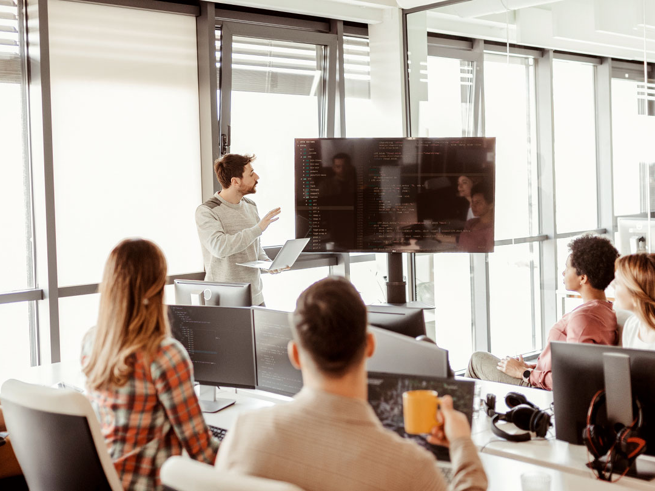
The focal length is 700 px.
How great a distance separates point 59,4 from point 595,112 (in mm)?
3260

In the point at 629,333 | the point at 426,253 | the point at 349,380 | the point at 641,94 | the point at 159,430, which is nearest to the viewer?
the point at 349,380

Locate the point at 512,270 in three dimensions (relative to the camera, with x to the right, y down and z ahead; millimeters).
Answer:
(1280, 171, 4968)

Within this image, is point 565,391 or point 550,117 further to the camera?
point 550,117

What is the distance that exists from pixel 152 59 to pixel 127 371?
3.10 m

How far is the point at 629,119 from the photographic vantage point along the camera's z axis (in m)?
4.10

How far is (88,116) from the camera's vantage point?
4210 mm

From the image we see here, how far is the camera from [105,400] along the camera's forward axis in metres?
1.94

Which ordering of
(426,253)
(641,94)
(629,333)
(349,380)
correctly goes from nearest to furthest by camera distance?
(349,380) < (629,333) < (641,94) < (426,253)

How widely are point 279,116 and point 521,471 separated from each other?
3.60 metres

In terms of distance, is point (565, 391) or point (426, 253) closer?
point (565, 391)

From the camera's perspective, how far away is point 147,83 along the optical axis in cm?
448

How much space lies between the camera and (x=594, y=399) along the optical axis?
2.04 metres

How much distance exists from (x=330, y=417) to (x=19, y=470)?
181 cm

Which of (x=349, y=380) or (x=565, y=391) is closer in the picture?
(x=349, y=380)

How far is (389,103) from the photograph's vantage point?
5474mm

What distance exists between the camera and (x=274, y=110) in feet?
16.9

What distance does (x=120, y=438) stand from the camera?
1.92m

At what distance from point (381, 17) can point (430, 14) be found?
0.38 meters

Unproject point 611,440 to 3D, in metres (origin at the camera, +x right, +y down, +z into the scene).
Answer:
(0.79, 0.55, 2.02)

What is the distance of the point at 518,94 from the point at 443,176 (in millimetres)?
965

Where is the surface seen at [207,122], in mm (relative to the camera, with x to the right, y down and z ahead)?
(-813, -830, 4701)

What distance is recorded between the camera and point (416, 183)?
171 inches
